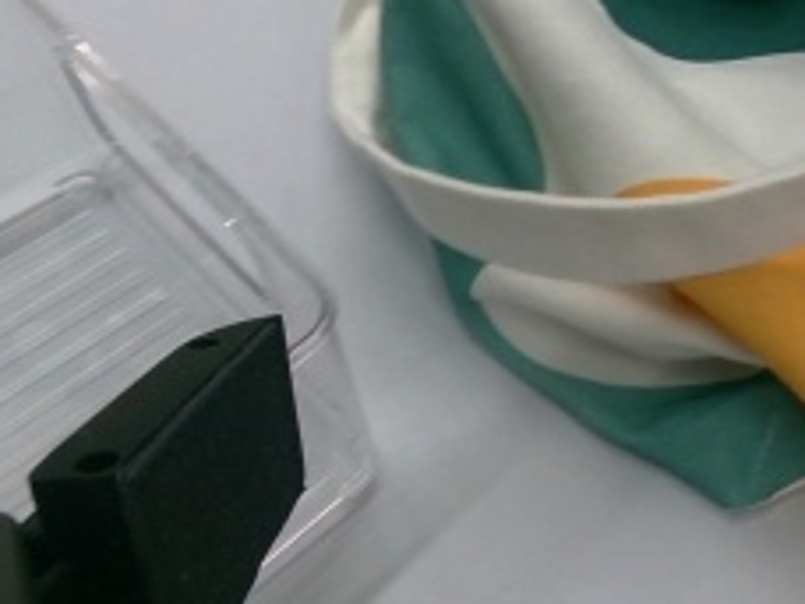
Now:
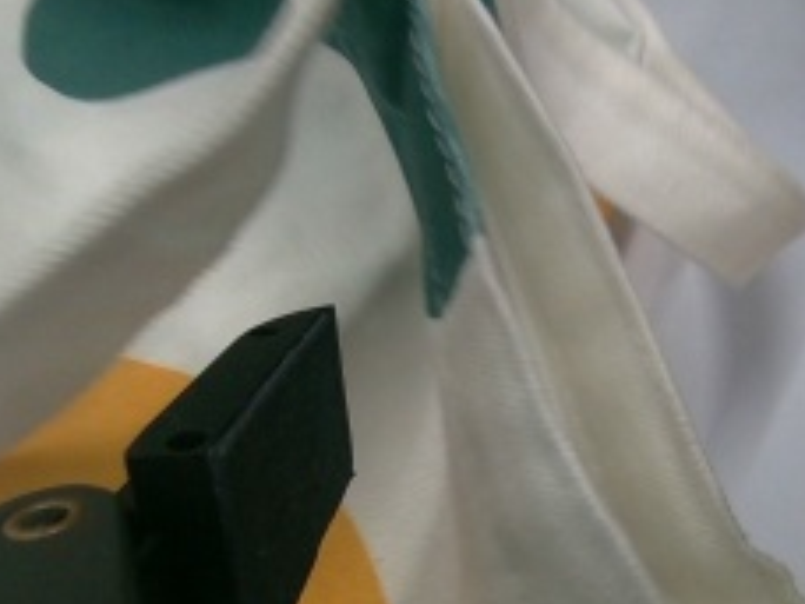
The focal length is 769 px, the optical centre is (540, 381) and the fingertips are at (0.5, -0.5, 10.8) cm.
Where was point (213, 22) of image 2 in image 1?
[770, 23]
